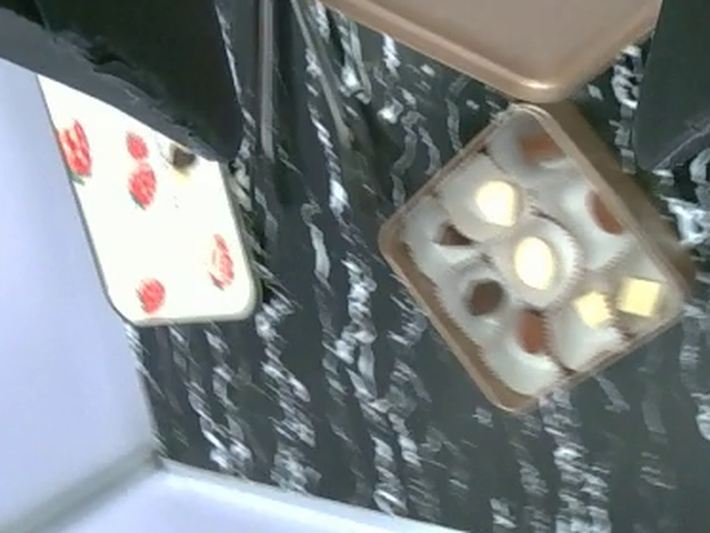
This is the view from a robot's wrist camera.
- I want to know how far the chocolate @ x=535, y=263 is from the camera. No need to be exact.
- 58 centimetres.
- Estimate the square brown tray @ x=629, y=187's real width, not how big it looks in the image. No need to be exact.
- 20 centimetres.
